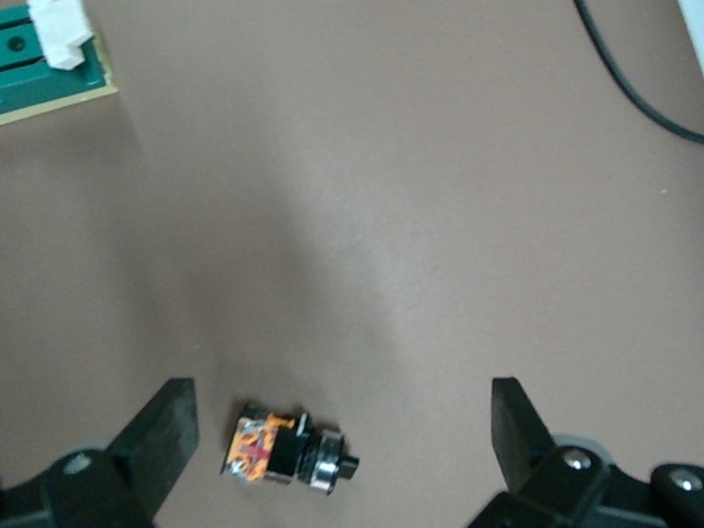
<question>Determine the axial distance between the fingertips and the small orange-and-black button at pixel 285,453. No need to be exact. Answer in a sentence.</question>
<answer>The axial distance from the jaws to the small orange-and-black button at pixel 285,453 is 120mm.</answer>
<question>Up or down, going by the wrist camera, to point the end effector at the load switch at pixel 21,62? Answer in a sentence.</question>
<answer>Seen from the hand camera, aiming at the load switch at pixel 21,62 calls for a shift up.</answer>
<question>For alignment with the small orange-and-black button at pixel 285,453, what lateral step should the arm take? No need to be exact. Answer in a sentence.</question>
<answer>To be in line with the small orange-and-black button at pixel 285,453, the fingertips should slide 42mm to the left.</answer>
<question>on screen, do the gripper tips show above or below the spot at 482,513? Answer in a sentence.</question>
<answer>The gripper tips appear above the spot at 482,513 in the picture.</answer>
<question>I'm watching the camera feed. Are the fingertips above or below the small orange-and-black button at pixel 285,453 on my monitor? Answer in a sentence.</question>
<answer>In the picture, the fingertips are above the small orange-and-black button at pixel 285,453.</answer>
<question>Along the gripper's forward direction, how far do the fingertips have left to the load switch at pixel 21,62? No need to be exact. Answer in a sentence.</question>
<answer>Along the gripper's pointing direction, the load switch at pixel 21,62 lies ahead of the fingertips by 123mm.</answer>
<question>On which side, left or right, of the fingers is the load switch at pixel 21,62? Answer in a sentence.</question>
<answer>Relative to my fingers, the load switch at pixel 21,62 is on my left.</answer>
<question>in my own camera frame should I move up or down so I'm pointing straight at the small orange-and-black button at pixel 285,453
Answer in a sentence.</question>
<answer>In my own camera frame, to point at the small orange-and-black button at pixel 285,453 I have to go down.</answer>
